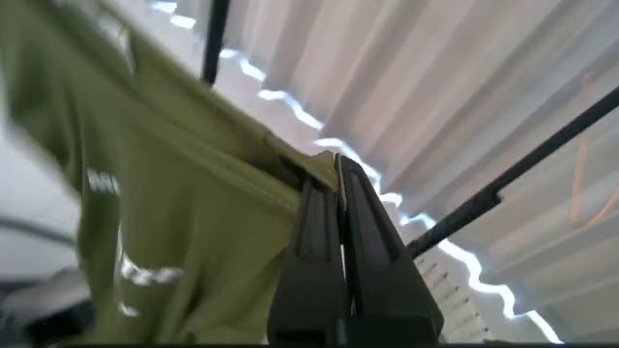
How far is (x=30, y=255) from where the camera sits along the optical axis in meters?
0.875

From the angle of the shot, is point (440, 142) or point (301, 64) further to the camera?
point (301, 64)

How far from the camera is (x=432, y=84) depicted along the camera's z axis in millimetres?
1219

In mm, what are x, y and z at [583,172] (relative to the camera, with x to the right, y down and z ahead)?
(941, -7, 1044)

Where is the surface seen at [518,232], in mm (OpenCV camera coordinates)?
(877, 240, 1275)

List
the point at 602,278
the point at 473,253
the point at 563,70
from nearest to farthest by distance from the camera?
the point at 563,70, the point at 602,278, the point at 473,253

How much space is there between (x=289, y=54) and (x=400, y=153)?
2.365ft

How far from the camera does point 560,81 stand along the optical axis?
0.958 meters

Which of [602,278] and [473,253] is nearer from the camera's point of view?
[602,278]

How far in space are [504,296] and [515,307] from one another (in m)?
0.062

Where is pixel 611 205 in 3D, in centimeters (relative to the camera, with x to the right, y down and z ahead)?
(96.3, 9.8, 96.9)

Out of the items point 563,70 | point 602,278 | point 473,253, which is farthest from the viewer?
point 473,253

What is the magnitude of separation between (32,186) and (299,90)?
3.827 ft

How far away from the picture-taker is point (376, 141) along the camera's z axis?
1.492 meters

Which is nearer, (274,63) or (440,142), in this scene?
(440,142)

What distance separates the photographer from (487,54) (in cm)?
105.3

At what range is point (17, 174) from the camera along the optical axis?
1.011m

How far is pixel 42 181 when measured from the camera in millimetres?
1023

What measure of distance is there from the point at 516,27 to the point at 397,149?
64.6cm

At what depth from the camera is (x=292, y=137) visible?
156.3 centimetres

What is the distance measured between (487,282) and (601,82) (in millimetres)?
922

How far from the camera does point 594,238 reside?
108.9 cm

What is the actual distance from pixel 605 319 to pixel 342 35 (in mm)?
1545
